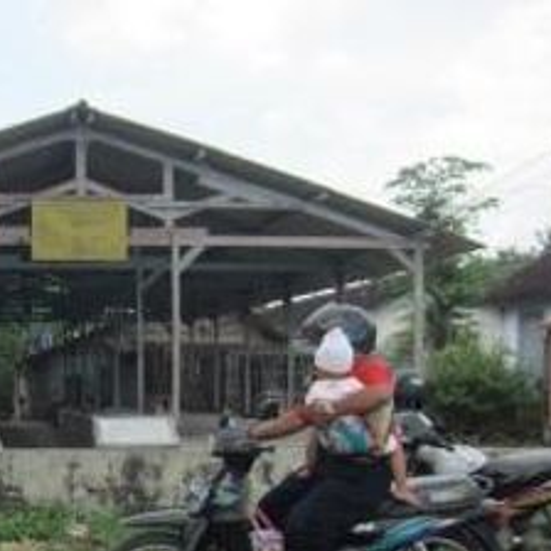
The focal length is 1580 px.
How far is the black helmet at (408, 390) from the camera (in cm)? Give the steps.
Edge pixels: (410, 370), (410, 410)
True size ≈ 27.5 cm
Size in the image = 410 - 370 = 40 px
Depth = focal length * true size / size in the image = 1580 * 27.5 / 40 = 1086.2 cm
